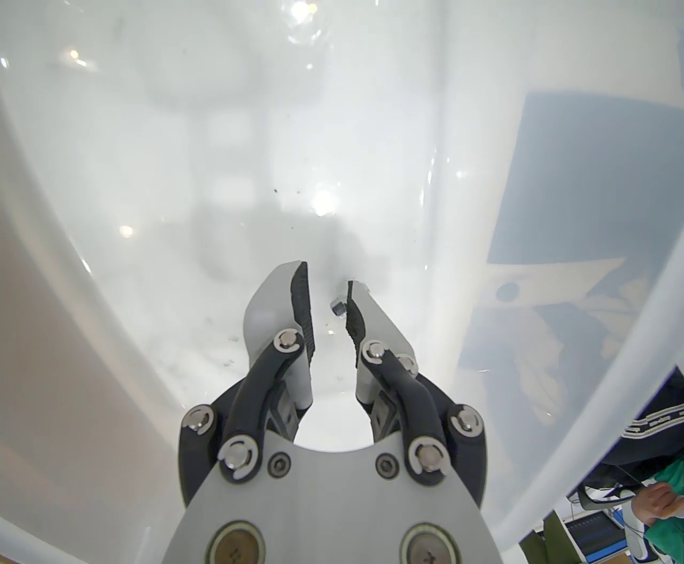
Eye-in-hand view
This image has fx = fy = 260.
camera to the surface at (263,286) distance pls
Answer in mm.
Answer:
110 millimetres.
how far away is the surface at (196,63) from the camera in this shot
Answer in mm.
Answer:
89 millimetres.
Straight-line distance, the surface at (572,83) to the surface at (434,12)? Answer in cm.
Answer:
6.8 centimetres.
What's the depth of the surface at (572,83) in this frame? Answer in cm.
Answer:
9.8 centimetres.
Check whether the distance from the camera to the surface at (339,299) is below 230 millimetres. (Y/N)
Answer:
Y.
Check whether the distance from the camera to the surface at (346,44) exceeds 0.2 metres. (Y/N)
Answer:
N.
